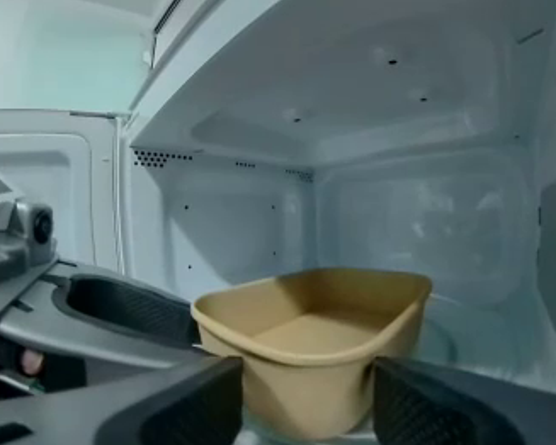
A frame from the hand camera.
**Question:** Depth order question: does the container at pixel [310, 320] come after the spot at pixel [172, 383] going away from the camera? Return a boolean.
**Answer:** true

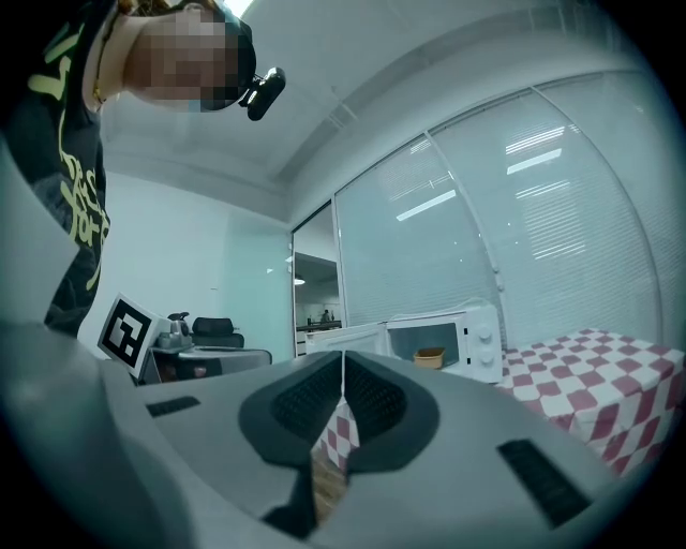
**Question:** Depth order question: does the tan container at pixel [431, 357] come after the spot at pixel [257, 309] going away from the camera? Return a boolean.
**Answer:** false

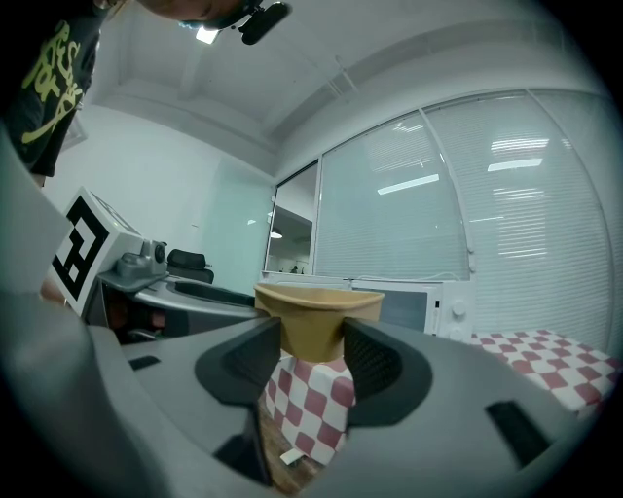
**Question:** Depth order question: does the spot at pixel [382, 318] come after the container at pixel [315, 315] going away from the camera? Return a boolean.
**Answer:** true

